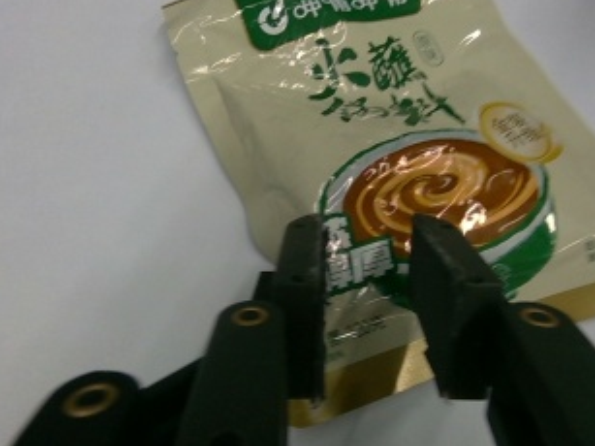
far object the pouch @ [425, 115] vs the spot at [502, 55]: The spot at [502, 55]
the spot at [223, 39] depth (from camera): 171 mm
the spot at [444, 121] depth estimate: 138 mm
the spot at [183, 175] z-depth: 158 mm
